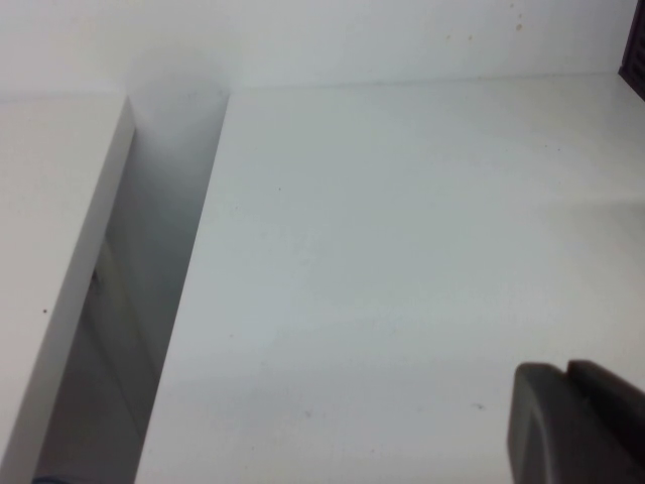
Which is farther from the spot the photo was taken from, point x=411, y=272 or point x=260, y=385? Reply in plain English.
Point x=411, y=272 is the farther one.
Quick one: depth of point x=324, y=240? Reply in plain English.
Roughly 41.8 centimetres.
Which of these is closer to the viewer: point x=310, y=197 or point x=175, y=263? Reply in plain English.
It looks like point x=310, y=197 is nearer.
Distance from camera: which is greater, point x=272, y=466 or point x=563, y=37? Reply in plain English.
Point x=563, y=37 is the farther one.
Please give distance of point x=272, y=466 from point x=175, y=263. Reply in plain English.
~49.8 centimetres
